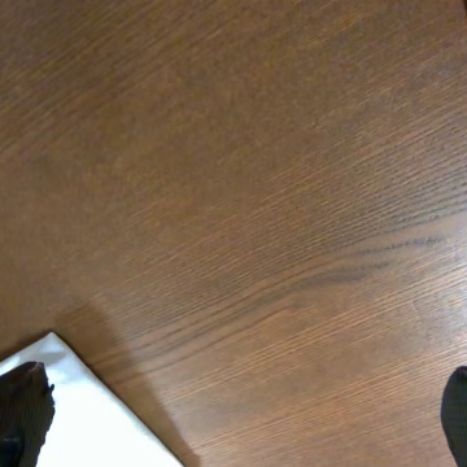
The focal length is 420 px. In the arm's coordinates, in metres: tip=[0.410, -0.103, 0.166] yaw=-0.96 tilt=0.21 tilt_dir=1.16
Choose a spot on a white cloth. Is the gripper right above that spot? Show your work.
White cloth: pixel (99, 435)
Spot straight below the gripper: (279, 219)
Offset right in the image ≈ -0.136 m
Offset up in the image ≈ -0.178 m
Image right, in the arm's axes = (cos(yaw), sin(yaw)) = (cos(-0.96), sin(-0.96)) = (0.574, -0.819)
Image up, in the arm's axes = (-sin(yaw), cos(yaw)) = (0.819, 0.574)
Move = offset right · image right + offset up · image up = -0.136 · (0.574, -0.819) + (-0.178) · (0.819, 0.574) = (-0.224, 0.009) m
Goal = tip + move = (0.410, -0.103) + (-0.224, 0.009) = (0.186, -0.094) m
Length of the move = √((-0.224)² + 0.009²) = 0.224 m
Lined up (within 0.02 m)? 0.224 ≥ 0.02, so no
